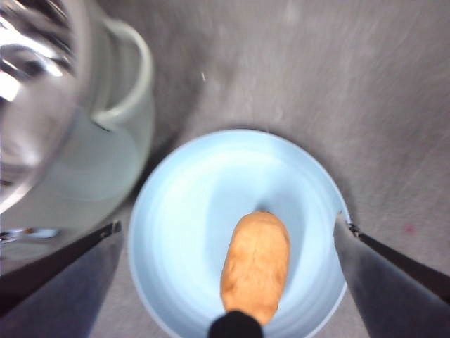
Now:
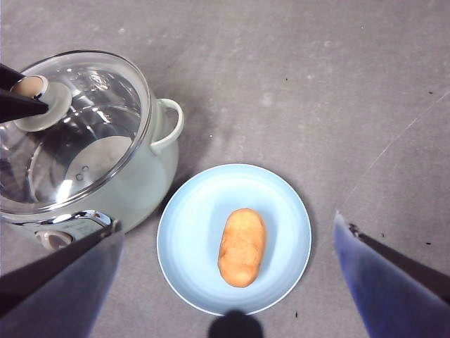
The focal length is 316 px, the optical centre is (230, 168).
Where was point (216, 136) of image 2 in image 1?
[212, 77]
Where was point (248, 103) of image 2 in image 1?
[261, 19]
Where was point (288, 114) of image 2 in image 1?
[324, 41]
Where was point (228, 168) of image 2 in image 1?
[230, 137]
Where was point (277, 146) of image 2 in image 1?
[304, 96]
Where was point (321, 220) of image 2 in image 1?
[365, 217]
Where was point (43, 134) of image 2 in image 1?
out of view
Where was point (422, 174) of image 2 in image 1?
out of view
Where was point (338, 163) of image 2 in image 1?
[397, 128]
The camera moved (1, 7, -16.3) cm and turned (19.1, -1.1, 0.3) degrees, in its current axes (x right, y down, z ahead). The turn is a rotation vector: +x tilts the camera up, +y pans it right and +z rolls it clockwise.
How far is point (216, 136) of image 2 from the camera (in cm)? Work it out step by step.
Match in image 1: (212, 77)
Lens distortion: small
Corrected for the turn = (212, 77) rotated by (-19.1, 1.1, -0.3) degrees = (219, 185)
Disparity in y = 185 - 136 = 49 px
Pixels from centre = 185 - 168 = 17 px
Depth = (focal length * move down - pixels from centre * move ahead) / disparity = (316 * 7 - 17 * (-16.3)) / 49 = (2212 - (-277.1)) / 49 = 2489.1 / 49 = 50.8 cm
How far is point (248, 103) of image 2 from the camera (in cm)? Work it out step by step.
Match in image 1: (261, 19)
Lens distortion: small
Corrected for the turn = (261, 19) rotated by (-19.1, 1.1, -0.3) degrees = (264, 134)
Disparity in y = 134 - 103 = 31 px
Pixels from centre = 134 - 168 = -34 px
Depth = (focal length * move down - pixels from centre * move ahead) / disparity = (316 * 7 - (-34) * (-16.3)) / 31 = (2212 - 554.2) / 31 = 1657.8 / 31 = 53.5 cm
